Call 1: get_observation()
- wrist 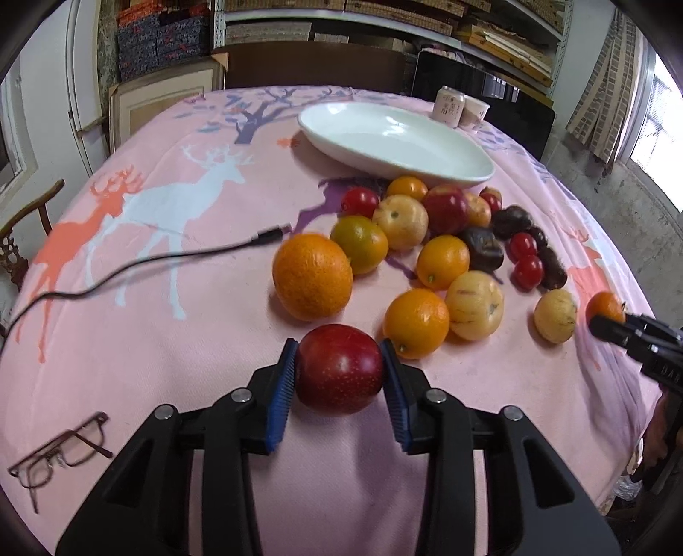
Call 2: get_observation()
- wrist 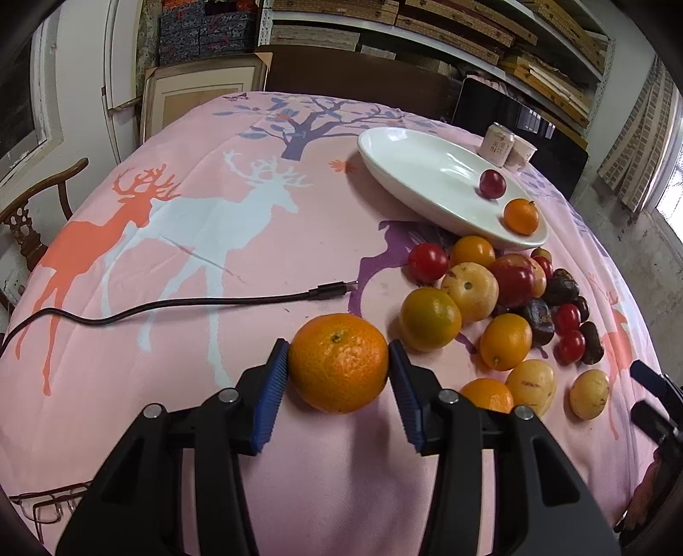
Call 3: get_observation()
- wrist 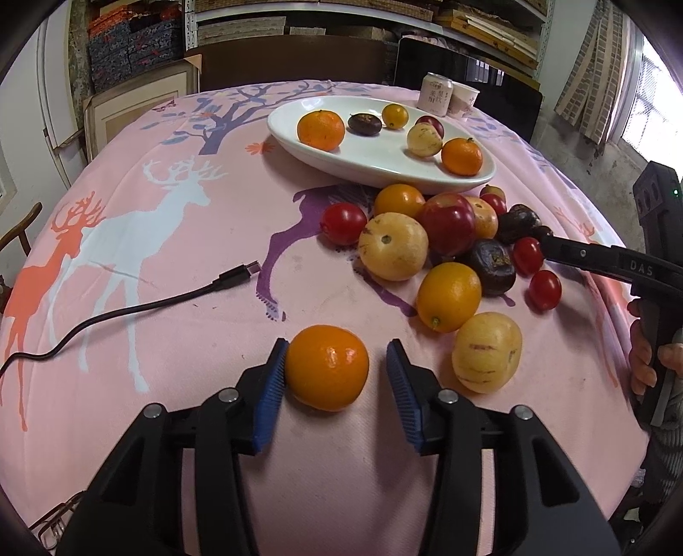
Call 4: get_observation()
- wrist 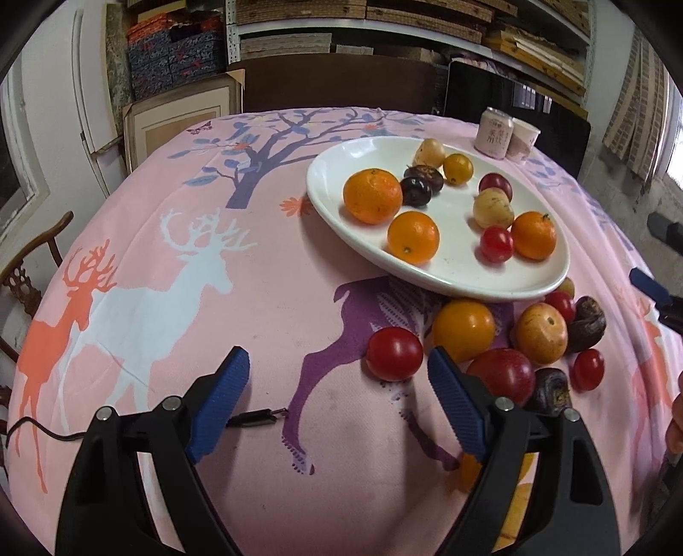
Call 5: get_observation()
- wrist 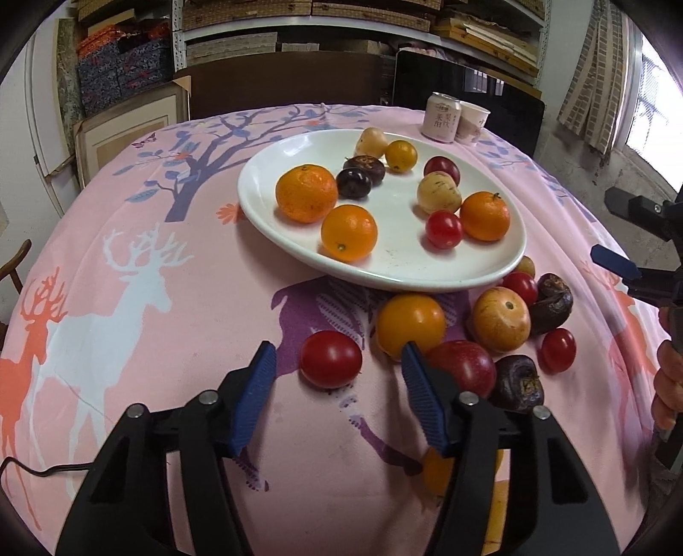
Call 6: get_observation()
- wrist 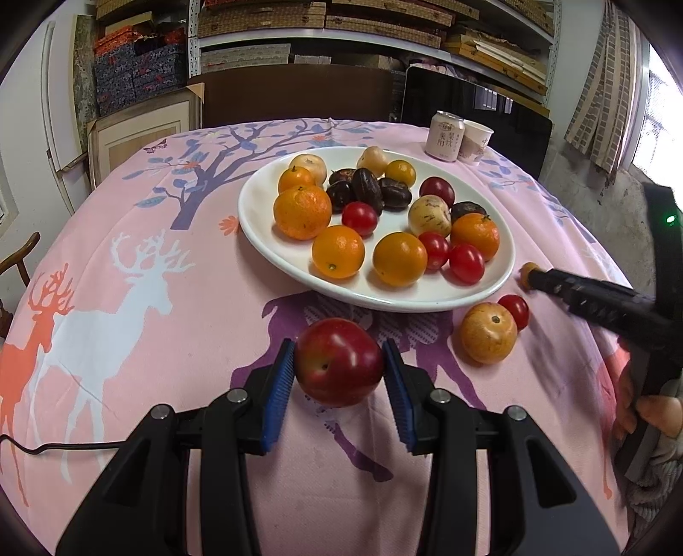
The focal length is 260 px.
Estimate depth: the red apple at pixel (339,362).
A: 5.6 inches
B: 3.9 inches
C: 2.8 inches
B: 3.9 inches
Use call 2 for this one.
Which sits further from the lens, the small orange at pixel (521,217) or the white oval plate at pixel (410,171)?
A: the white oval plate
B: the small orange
A: the white oval plate
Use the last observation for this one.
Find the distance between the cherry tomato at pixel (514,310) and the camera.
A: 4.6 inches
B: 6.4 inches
B: 6.4 inches
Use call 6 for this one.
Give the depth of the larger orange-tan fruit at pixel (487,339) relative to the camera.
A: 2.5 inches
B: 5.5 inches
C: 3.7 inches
B: 5.5 inches
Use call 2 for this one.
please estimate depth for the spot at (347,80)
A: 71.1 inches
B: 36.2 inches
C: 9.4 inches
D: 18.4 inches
B: 36.2 inches
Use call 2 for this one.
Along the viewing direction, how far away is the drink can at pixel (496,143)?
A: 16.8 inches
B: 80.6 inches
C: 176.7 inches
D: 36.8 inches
A: 16.8 inches
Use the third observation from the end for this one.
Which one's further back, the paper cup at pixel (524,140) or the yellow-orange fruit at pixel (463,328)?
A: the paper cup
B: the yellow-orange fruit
A: the paper cup
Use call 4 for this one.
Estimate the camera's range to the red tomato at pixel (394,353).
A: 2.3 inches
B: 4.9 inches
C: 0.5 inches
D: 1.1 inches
B: 4.9 inches
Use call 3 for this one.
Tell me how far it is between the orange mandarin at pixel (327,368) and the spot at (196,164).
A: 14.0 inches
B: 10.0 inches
B: 10.0 inches
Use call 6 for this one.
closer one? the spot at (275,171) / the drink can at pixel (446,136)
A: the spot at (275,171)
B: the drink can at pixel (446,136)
A: the spot at (275,171)
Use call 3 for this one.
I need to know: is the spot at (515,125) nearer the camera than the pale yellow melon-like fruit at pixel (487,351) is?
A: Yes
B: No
B: No
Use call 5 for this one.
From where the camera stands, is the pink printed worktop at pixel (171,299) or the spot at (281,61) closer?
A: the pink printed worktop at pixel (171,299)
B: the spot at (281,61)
A: the pink printed worktop at pixel (171,299)
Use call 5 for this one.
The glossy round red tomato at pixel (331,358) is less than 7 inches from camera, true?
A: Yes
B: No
A: Yes
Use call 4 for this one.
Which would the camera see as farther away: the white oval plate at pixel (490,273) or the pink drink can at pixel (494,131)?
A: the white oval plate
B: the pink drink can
B: the pink drink can
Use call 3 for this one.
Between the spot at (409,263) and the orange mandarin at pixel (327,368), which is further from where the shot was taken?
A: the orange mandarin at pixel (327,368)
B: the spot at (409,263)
B: the spot at (409,263)
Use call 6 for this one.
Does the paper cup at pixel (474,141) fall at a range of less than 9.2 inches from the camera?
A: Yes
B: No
B: No
